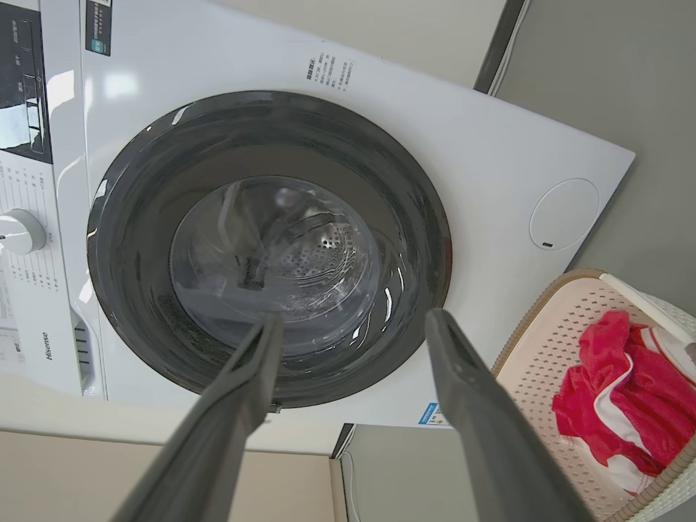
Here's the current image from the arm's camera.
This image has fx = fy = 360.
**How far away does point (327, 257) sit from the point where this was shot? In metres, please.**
0.548

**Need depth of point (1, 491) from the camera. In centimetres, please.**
107.2

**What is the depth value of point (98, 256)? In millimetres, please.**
448

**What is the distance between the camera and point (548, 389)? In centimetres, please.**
54.0

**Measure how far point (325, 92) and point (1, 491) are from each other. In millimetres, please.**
1560

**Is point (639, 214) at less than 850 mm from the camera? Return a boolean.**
True

